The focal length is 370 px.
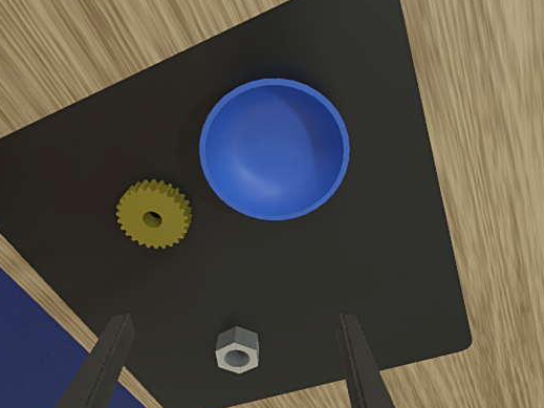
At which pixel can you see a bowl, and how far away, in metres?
[274,149], 0.221 metres

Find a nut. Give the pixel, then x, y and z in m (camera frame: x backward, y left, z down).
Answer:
(237, 342), at (-0.285, 0.027, 0.108)

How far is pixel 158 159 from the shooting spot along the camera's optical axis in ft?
0.75

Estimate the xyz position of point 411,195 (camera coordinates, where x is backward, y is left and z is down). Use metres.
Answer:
(-0.238, -0.090, -0.005)

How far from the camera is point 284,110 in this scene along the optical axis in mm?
210

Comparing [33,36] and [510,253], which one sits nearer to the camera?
[33,36]

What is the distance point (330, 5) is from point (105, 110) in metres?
0.14

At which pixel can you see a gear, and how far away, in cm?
[151,224], 24.2 cm

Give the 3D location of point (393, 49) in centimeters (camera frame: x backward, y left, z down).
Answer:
(-19.7, -6.4, -8.1)

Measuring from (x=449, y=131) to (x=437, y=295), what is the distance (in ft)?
0.42

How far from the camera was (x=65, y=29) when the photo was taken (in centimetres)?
19.7

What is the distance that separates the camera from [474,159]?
0.747 ft

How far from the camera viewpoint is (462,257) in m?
0.26

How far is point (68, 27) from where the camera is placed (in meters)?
0.20

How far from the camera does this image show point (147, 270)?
27.2cm

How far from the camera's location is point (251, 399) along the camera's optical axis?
1.132ft

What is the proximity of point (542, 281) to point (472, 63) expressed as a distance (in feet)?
0.58

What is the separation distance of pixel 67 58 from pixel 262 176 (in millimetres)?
125
